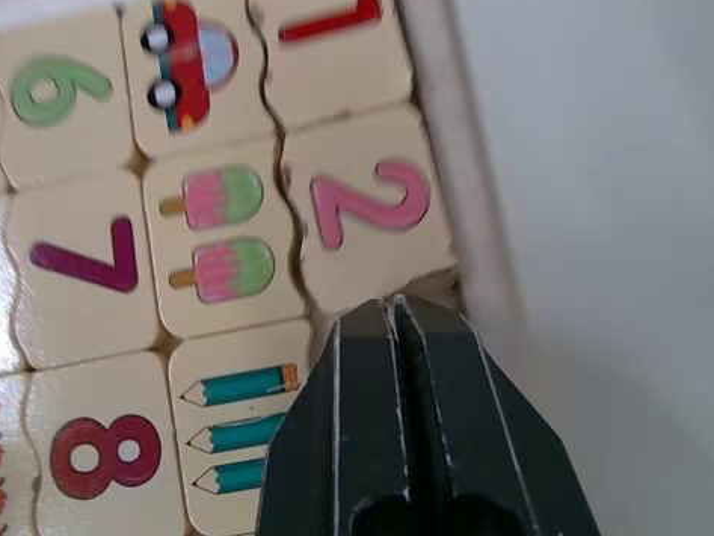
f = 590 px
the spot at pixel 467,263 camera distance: 11.0 centimetres
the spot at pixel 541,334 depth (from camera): 10.8 centimetres
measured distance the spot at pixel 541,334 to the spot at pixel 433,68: 5.4 centimetres
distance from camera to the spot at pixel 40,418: 10.6 centimetres
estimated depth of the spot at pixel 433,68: 11.4 centimetres
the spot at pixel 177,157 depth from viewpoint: 11.2 centimetres
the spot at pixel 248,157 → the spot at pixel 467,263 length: 4.5 centimetres
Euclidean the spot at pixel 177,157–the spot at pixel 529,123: 6.8 centimetres
